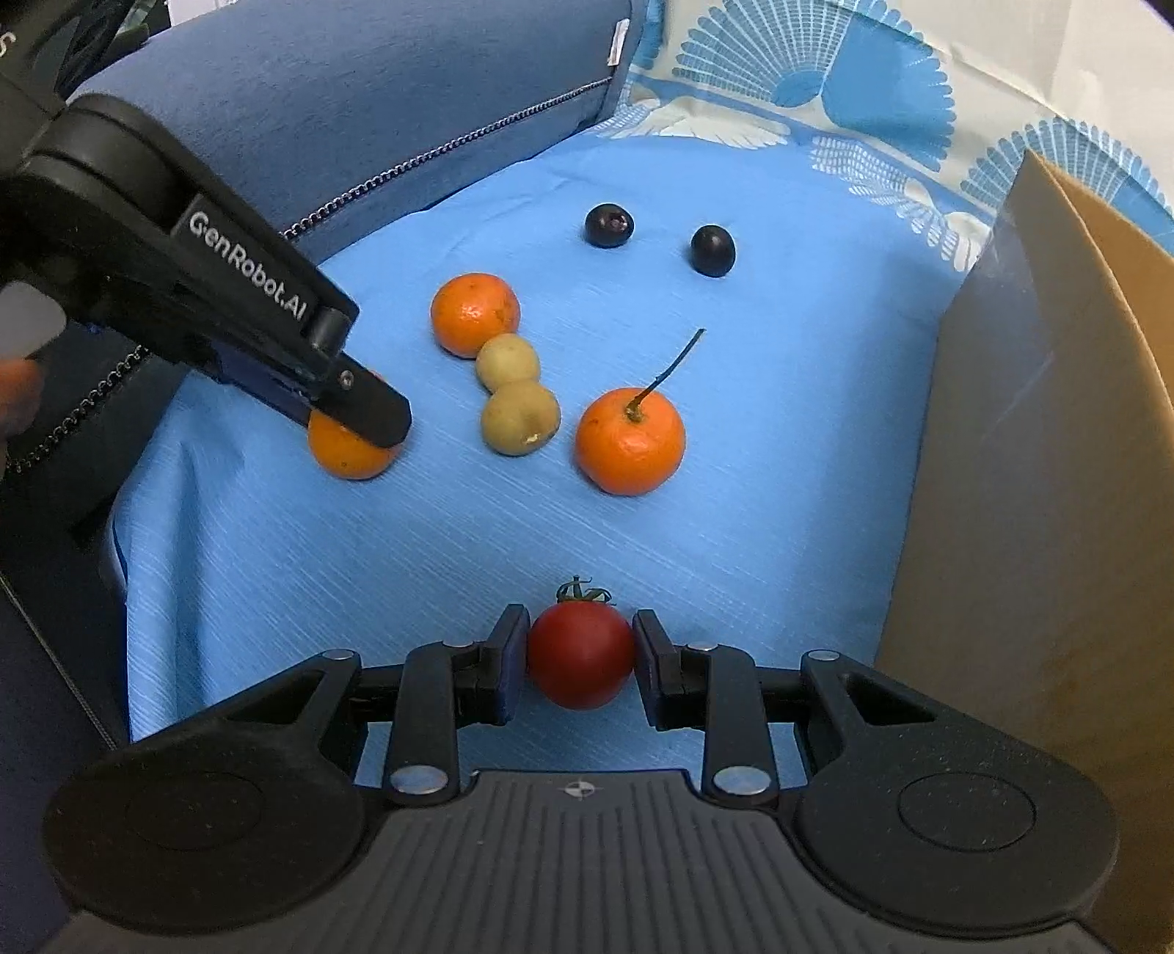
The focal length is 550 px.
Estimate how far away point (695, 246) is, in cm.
27.6
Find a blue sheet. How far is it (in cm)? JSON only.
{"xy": [258, 561], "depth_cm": 17.3}
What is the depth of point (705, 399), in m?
0.23
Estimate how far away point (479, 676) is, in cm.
10.2
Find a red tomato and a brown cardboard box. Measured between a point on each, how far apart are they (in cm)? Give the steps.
Red tomato: pixel (580, 647), depth ≈ 13.3 cm
Brown cardboard box: pixel (1033, 610), depth ≈ 9.1 cm
Offset across the image ≈ 10.4 cm
Depth offset = 13.3 - 9.1 = 4.2 cm
Straight-line distance = √(offset across the image² + depth offset²) = √(10.4² + 4.2²) = 11.2 cm
